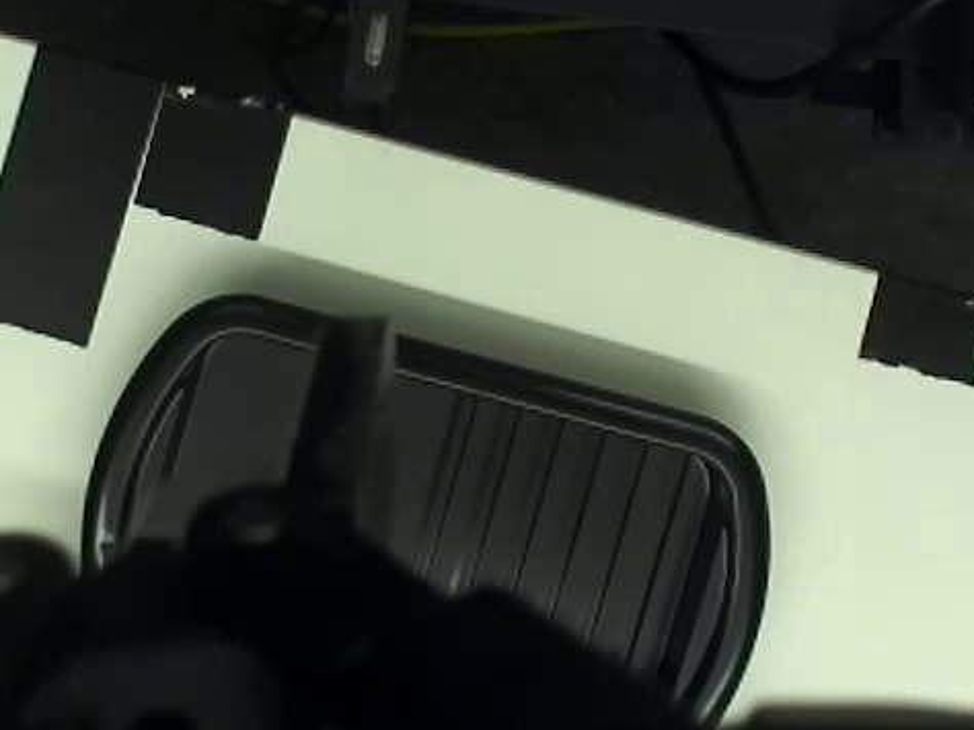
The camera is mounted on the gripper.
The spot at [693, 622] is 0.6 in above the work surface.
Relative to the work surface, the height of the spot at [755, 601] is 0.9 in.
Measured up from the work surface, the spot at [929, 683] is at 0.0 in.
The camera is 22.8 in above the work surface.
